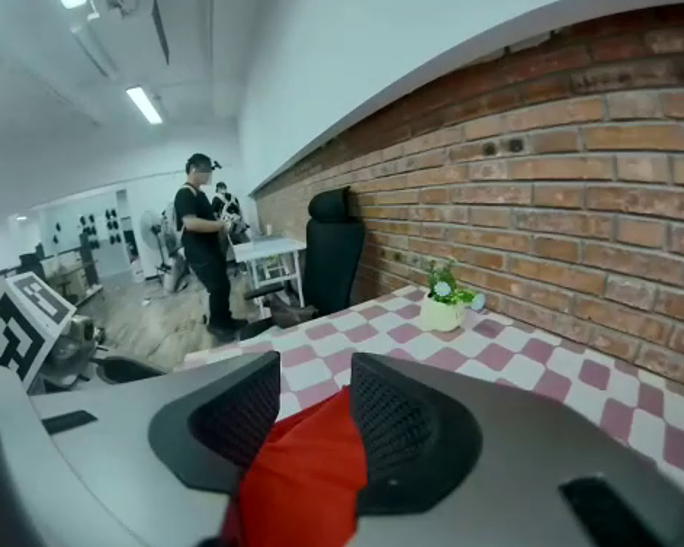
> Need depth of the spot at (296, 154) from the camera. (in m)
1.249 m or so.
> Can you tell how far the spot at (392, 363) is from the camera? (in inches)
3.6 in or so.
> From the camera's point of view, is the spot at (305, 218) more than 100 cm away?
Yes
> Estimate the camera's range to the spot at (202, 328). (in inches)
Maybe 77.6 in.
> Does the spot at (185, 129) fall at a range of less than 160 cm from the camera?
No
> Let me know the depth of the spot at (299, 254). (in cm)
I'd say 181.3 cm.
